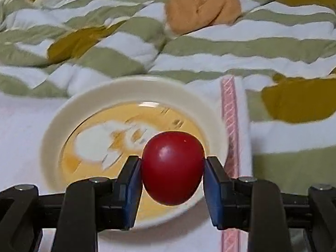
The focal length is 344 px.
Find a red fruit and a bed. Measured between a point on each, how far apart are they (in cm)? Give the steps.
Red fruit: at (172, 168), depth ~ 13.4 cm
Bed: at (303, 57), depth ~ 76.4 cm
Gap in the image plane ~ 32.5 cm
Depth gap = 76.4 - 13.4 = 63.0 cm
Distance = sqrt(gap in the image plane**2 + depth gap**2) = sqrt(32.5**2 + 63.0**2) = 70.9 cm
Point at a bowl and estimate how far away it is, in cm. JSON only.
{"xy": [213, 117], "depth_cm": 36.6}
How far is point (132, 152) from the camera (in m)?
0.370
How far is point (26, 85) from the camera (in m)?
0.777
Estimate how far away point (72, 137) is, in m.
0.388
